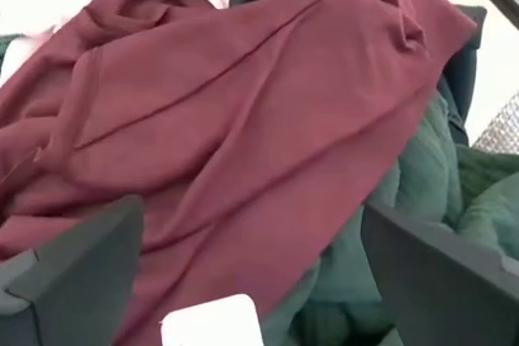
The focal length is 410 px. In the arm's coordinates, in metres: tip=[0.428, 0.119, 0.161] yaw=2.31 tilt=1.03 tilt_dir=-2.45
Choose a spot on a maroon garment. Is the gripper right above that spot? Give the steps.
Maroon garment: pixel (237, 112)
Spot straight below the gripper: (234, 276)
Gap right in the image ~ 0.000 m
Gap up in the image ~ 0.056 m
Image right, in the arm's axes = (cos(yaw), sin(yaw)) = (cos(2.31), sin(2.31)) = (-0.674, 0.739)
Image up, in the arm's axes = (-sin(yaw), cos(yaw)) = (-0.739, -0.674)
Move = gap right * image right + gap up * image up = 0.000 * (-0.674, 0.739) + 0.056 * (-0.739, -0.674) = (-0.041, -0.038) m
New position = tip + move = (0.428, 0.119) + (-0.041, -0.038) = (0.387, 0.081) m
Distance to move = sqrt((-0.041)**2 + (-0.038)**2) = 0.056 m
Lined up (within 0.02 m)? 0.056 >= 0.02, so no
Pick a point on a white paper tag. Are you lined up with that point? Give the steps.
White paper tag: pixel (209, 331)
Spot straight below the gripper: (234, 276)
Gap right in the image ~ -0.008 m
Gap up in the image ~ -0.016 m
Image right, in the arm's axes = (cos(yaw), sin(yaw)) = (cos(2.31), sin(2.31)) = (-0.674, 0.739)
Image up, in the arm's axes = (-sin(yaw), cos(yaw)) = (-0.739, -0.674)
Move = gap right * image right + gap up * image up = -0.008 * (-0.674, 0.739) + (-0.016) * (-0.739, -0.674) = (0.017, 0.005) m
New position = tip + move = (0.428, 0.119) + (0.017, 0.005) = (0.445, 0.124) m
Distance to move = sqrt(0.017**2 + 0.005**2) = 0.018 m
Lined up (within 0.02 m)? 0.018 < 0.02, so yes
